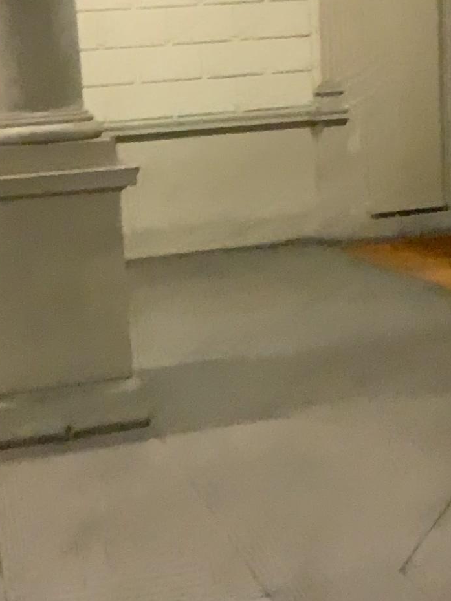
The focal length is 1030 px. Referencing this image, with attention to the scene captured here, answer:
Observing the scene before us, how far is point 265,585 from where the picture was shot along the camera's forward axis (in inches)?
142

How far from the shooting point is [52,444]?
5004mm

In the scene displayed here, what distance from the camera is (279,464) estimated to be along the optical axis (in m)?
4.63

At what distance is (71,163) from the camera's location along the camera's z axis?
4.93 meters
